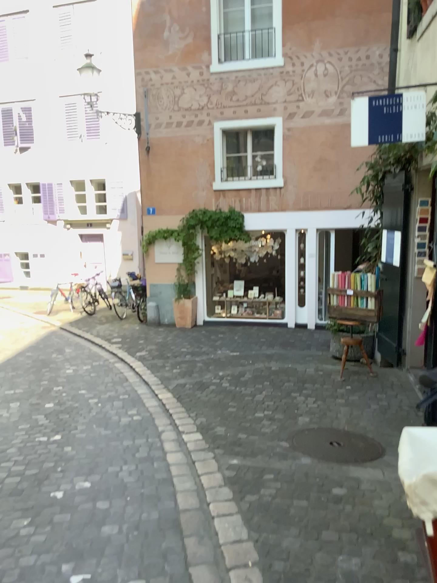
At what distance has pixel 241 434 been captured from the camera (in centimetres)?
392

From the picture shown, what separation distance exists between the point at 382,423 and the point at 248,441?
1.48 metres

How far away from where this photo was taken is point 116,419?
4.46m

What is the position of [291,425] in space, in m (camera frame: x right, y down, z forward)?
(0.62, 1.18, 4.18)

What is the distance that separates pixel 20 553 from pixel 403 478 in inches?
77.6

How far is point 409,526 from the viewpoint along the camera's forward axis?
8.20 ft

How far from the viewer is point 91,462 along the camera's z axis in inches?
137

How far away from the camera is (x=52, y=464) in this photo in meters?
3.47

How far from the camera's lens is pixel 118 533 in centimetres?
253

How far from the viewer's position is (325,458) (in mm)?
3434

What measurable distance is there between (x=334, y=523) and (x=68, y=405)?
3.19m

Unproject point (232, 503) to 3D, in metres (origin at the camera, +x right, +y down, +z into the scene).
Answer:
(0.07, 1.22, 2.76)

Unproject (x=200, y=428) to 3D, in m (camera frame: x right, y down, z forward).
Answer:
(-0.16, 1.18, 4.14)

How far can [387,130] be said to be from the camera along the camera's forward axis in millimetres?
4121

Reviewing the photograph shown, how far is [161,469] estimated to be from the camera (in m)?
3.33
